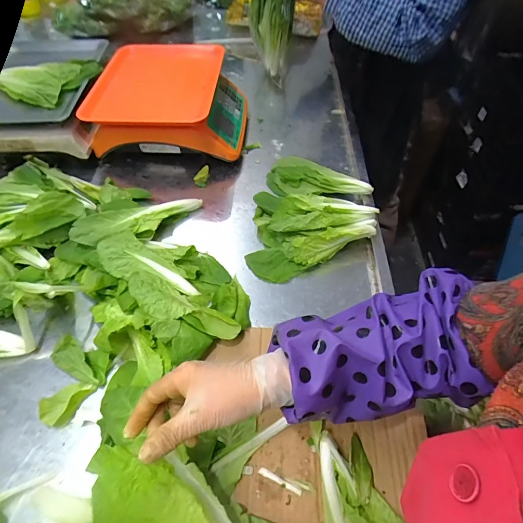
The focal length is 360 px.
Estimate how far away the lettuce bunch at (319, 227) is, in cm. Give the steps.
Edge pixels: (253, 219), (377, 219)
Physical size ≈ 21.7 cm
Size in pixels = 377 - 253 = 124 px
Depth = focal length × physical size / size in pixels = 360 × 21.7 / 124 = 63.0 cm
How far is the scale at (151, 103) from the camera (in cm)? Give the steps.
Edge pixels: (75, 112), (247, 111)
Physical size ≈ 34.1 cm
Size in pixels = √((247 - 75)² + (112 - 111)²) = 172 px
Depth = focal length × physical size / size in pixels = 360 × 34.1 / 172 = 71.4 cm
